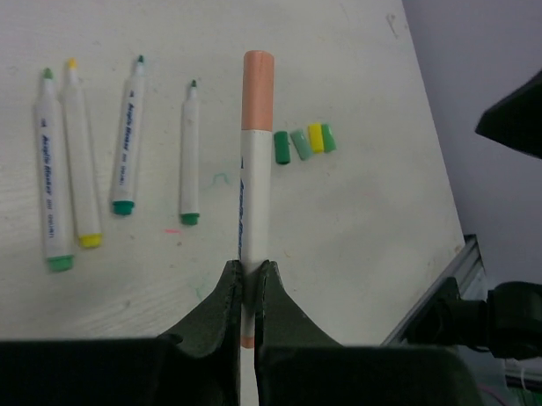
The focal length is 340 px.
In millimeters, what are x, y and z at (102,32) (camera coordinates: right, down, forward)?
(-111, -112, 227)

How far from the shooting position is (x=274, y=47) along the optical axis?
0.352 meters

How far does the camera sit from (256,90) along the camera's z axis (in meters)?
0.133

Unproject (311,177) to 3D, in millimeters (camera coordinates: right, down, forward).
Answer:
(42, -26, 357)

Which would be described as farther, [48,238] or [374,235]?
[374,235]

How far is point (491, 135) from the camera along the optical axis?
0.626 ft

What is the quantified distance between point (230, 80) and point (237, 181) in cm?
9.1

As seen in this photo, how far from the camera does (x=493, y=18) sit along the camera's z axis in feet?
2.016

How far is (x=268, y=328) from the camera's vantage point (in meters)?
0.076

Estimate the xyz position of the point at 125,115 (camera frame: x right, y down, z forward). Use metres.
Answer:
(-0.094, -0.056, 0.222)

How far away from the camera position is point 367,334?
1.252 ft

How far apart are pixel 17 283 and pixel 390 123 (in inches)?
19.43

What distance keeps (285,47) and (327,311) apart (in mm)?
279

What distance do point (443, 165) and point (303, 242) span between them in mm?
473

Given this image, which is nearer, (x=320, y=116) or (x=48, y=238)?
(x=48, y=238)

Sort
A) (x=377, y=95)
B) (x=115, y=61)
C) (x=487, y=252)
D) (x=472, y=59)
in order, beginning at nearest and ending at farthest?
(x=115, y=61) < (x=377, y=95) < (x=472, y=59) < (x=487, y=252)

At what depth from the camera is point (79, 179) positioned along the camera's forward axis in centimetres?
19.3

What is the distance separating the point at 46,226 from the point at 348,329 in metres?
0.295

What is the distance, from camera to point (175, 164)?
0.812ft

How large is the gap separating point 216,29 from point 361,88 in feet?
0.804

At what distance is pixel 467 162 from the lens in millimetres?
695

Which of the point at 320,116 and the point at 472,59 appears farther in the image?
the point at 472,59

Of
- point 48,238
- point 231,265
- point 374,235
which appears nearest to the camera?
point 231,265
